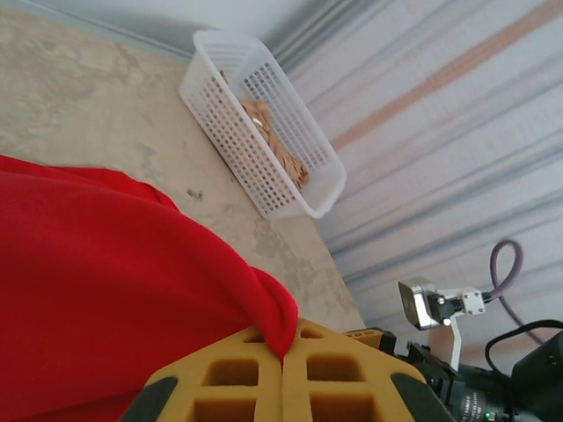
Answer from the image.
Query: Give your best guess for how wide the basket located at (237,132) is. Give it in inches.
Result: approximately 14 in
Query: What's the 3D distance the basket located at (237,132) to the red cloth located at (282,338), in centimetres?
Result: approximately 50 cm
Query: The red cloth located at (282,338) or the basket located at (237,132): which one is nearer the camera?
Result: the red cloth
